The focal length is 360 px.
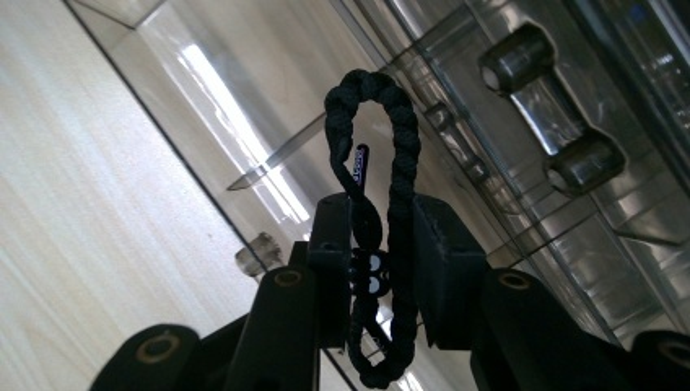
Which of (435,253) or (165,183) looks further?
(165,183)

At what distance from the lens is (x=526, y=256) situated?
15.9 centimetres

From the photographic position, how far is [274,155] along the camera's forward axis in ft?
0.535

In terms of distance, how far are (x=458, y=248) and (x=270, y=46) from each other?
0.134 metres

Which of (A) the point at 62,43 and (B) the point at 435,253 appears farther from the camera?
(A) the point at 62,43

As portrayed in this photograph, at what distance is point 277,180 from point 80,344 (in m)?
0.127

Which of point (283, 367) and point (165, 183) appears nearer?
point (283, 367)

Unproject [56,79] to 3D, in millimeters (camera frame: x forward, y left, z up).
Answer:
(166, 136, 55)

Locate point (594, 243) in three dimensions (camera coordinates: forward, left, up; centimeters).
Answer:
(15.8, -11.3, -2.2)

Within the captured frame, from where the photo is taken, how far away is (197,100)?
0.538 feet

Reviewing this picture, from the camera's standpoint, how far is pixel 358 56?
158mm

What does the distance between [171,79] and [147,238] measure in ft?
0.250

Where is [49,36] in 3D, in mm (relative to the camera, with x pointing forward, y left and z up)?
(166, 139, 75)

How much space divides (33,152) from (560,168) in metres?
0.216

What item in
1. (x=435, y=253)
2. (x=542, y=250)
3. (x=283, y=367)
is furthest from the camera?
(x=542, y=250)

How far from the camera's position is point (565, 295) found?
16.0 centimetres

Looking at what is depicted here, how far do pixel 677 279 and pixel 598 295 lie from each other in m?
0.034

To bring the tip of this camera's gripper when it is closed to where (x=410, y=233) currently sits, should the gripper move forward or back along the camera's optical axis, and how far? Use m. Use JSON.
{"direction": "back", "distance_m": 0.030}

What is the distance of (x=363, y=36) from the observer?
15.8 cm

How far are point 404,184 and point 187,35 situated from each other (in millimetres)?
137

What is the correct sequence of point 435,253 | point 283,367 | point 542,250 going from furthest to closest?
point 542,250 → point 435,253 → point 283,367

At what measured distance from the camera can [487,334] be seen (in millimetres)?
61

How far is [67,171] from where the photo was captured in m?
0.167

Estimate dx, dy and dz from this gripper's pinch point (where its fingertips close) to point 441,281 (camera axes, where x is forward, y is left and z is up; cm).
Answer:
(-4.6, -1.0, -1.0)

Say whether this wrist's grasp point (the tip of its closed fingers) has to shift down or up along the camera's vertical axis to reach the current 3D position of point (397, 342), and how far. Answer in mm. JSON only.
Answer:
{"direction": "down", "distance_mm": 26}

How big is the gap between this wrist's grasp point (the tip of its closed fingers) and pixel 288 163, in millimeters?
64

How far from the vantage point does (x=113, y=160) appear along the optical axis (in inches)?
6.56
